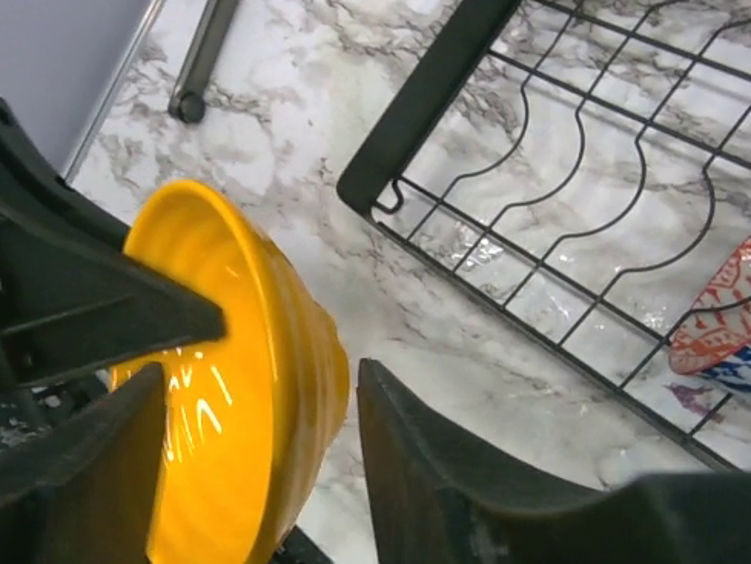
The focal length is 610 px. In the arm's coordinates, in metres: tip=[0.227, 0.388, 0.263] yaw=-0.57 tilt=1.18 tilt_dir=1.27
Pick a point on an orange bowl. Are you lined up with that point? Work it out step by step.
Orange bowl: pixel (258, 397)
Going straight down, the gripper lands at: (314, 380)
Gap right in the picture ≈ -0.039 m
Gap up in the picture ≈ -0.002 m
Picture right, in the arm's axes = (cos(yaw), sin(yaw)) = (cos(-0.57), sin(-0.57)) = (0.842, -0.540)
Picture up, in the arm's axes = (-sin(yaw), cos(yaw)) = (0.540, 0.842)
Move = gap right · picture right + gap up · picture up = -0.039 · (0.842, -0.540) + (-0.002) · (0.540, 0.842) = (-0.034, 0.019) m
Target = tip + move = (0.227, 0.388) + (-0.034, 0.019) = (0.193, 0.407) m
Distance to move = √((-0.034)² + 0.019²) = 0.039 m
Lined up (within 0.02 m)? 0.039 ≥ 0.02, so no
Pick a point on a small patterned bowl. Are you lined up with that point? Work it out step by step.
Small patterned bowl: pixel (736, 358)
Going straight down, the gripper lands at: (314, 380)
Gap right in the picture ≈ 0.107 m
Gap up in the picture ≈ 0.009 m
Picture right, in the arm's axes = (cos(yaw), sin(yaw)) = (cos(-0.57), sin(-0.57)) = (0.842, -0.540)
Picture up, in the arm's axes = (-sin(yaw), cos(yaw)) = (0.540, 0.842)
Move = gap right · picture right + gap up · picture up = 0.107 · (0.842, -0.540) + 0.009 · (0.540, 0.842) = (0.095, -0.050) m
Target = tip + move = (0.227, 0.388) + (0.095, -0.050) = (0.322, 0.338) m
Distance to move = √(0.095² + (-0.050)²) = 0.107 m
Lined up (within 0.02 m)? 0.107 ≥ 0.02, so no
